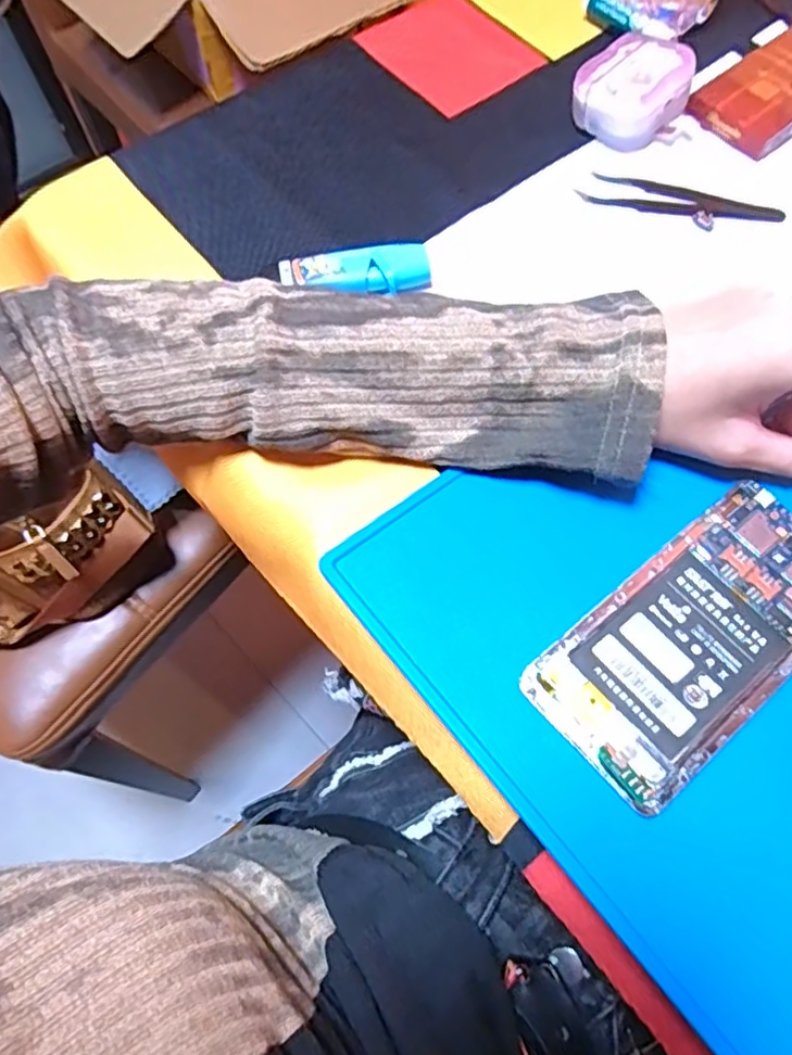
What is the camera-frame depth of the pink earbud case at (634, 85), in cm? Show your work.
Edge pixels: (572, 92), (690, 92)
Actual size across the line of sight ≈ 6.8 cm
Apparent size = 690 - 572 = 118 px
Focal length ≈ 670 px
Depth = focal length · actual size / apparent size = 670 · 6.8 / 118 = 38.6 cm
